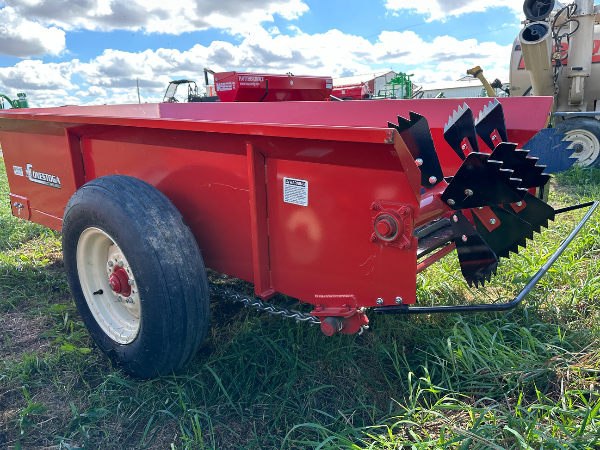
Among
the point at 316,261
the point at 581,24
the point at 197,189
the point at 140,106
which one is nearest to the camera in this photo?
the point at 316,261

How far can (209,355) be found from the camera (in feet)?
8.10

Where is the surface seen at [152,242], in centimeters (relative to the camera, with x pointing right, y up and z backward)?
(-66, -8, -196)

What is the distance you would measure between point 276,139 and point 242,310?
143cm

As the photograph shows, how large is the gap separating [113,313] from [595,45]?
8.01 metres

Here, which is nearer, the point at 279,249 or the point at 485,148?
the point at 279,249

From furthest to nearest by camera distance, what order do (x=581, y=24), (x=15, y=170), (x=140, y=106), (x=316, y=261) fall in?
(x=581, y=24), (x=140, y=106), (x=15, y=170), (x=316, y=261)

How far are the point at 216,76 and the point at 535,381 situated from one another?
455 centimetres

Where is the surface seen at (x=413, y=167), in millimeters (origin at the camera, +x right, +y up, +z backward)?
(399, 203, -1533)

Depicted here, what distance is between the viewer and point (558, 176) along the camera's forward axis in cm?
618

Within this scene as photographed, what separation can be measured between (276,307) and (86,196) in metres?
1.11

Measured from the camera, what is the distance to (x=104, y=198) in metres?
2.12

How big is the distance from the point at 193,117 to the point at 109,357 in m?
2.49

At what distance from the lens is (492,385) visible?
6.84ft

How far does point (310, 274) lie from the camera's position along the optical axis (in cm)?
194

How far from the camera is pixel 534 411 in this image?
1.91 meters

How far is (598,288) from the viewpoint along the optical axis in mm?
2754

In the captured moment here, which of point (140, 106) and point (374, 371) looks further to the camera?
point (140, 106)

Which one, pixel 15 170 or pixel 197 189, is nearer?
pixel 197 189

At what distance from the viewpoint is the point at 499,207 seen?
2.15 meters

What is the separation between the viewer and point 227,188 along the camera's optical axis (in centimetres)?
212

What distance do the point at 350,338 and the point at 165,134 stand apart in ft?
4.95

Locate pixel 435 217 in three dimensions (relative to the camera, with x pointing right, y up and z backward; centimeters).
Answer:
(58, 3, -188)
